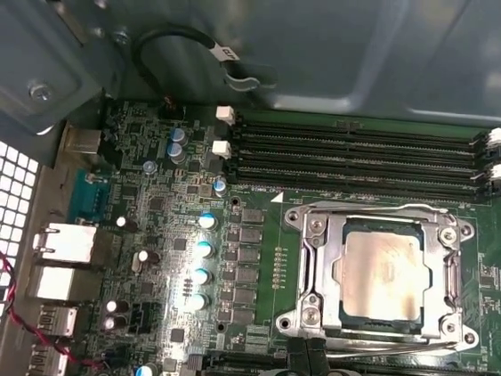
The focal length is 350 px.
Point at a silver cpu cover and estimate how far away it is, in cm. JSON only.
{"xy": [378, 278], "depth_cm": 17.7}
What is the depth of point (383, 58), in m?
0.160
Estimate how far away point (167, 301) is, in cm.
18.1
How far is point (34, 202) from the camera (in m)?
0.156
